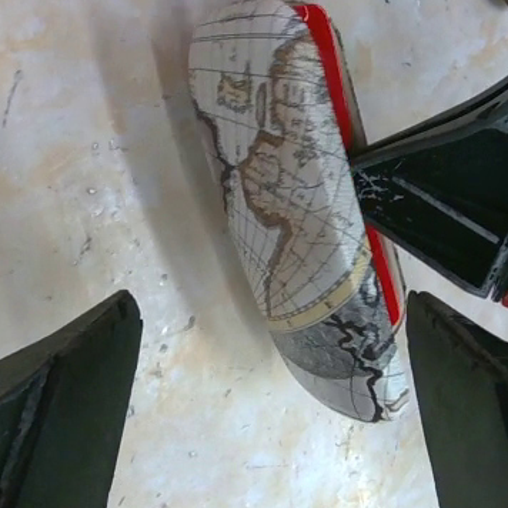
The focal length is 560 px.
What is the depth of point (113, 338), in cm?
12.5
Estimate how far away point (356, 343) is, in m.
0.188
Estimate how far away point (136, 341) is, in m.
0.147
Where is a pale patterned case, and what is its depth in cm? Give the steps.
Location: (257, 80)
Endpoints: (236, 5), (348, 414)
Span in pixels = sqrt((348 - 236)^2 + (414 - 5)^2) = 424 px
Real span ≈ 14.9 cm
Distance from the camera = focal length * real span / span in pixels = 560 * 14.9 / 424 = 19.7 cm
